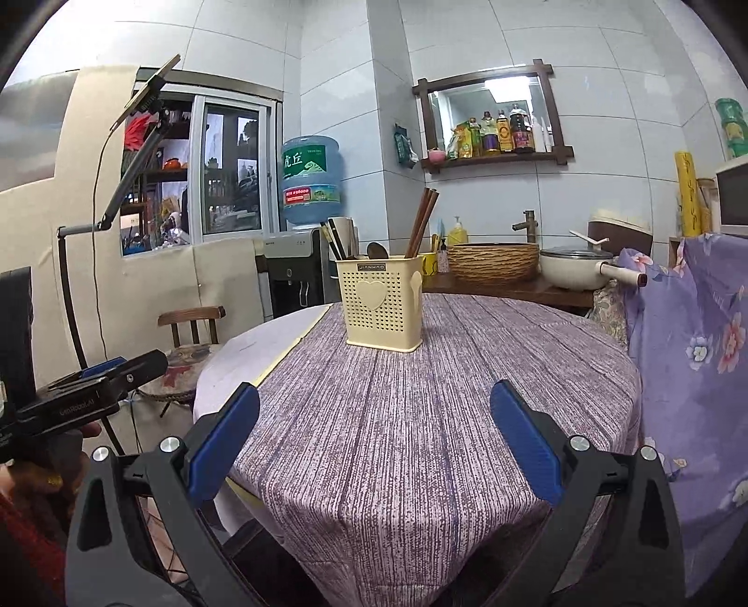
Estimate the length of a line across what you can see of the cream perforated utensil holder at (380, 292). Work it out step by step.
True size ~ 13.6 cm
Edge pixels: (343, 305), (420, 303)
Size in the image = sqrt((420 - 343)**2 + (305 - 303)**2) = 77 px
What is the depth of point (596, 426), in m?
0.209
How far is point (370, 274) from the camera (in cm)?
46.4
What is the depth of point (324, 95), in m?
1.177
